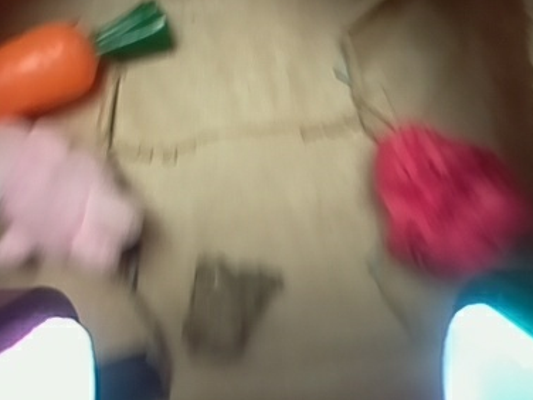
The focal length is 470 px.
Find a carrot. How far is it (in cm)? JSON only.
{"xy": [7, 82], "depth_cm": 17.8}
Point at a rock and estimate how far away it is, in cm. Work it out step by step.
Position in the image: (228, 304)
Edge pixels: (220, 360), (241, 264)
Span in the image = sqrt((241 - 220)**2 + (360 - 264)**2) = 98 px
Physical span ~ 3.6 cm
Distance = focal length * physical span / span in the image = 470 * 3.6 / 98 = 17.3 cm
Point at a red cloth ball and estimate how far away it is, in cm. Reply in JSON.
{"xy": [448, 197], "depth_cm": 14.5}
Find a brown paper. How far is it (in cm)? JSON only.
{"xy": [244, 91], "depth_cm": 19.4}
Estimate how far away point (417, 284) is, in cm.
17.1
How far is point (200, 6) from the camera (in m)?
0.199
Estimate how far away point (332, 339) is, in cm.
17.1
